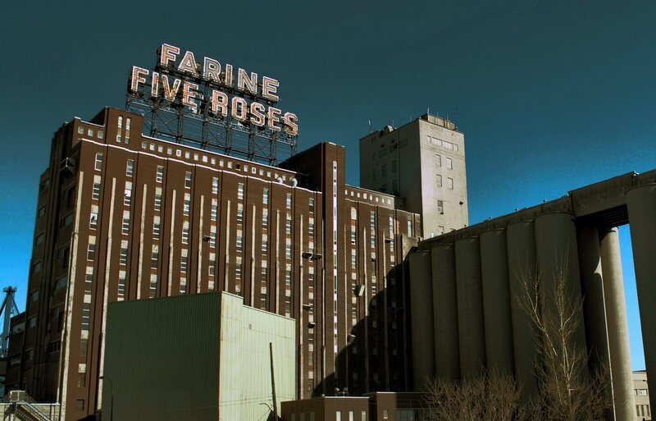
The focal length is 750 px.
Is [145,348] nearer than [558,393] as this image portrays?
No

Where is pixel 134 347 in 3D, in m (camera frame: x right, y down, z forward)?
(-20.49, 14.53, 79.12)

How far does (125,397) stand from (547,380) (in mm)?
44700

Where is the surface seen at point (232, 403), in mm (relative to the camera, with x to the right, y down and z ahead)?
(-9855, 19879, 76938)

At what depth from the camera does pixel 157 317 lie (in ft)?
260

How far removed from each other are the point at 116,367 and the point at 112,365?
669 millimetres

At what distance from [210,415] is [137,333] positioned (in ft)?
40.1

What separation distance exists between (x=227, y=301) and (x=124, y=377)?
13.6 m

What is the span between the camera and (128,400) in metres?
78.1

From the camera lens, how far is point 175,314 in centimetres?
7900

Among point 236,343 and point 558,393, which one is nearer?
point 558,393

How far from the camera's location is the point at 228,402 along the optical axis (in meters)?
76.4

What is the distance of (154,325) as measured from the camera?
7912cm

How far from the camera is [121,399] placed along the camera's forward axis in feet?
259

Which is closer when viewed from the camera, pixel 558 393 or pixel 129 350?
pixel 558 393

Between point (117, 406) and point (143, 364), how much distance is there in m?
5.53

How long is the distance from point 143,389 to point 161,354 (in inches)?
153

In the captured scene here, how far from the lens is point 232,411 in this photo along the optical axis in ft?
252

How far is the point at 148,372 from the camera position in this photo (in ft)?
256

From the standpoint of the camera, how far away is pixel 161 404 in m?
76.6

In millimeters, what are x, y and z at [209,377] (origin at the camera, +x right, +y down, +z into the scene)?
(-12104, 17088, 76188)
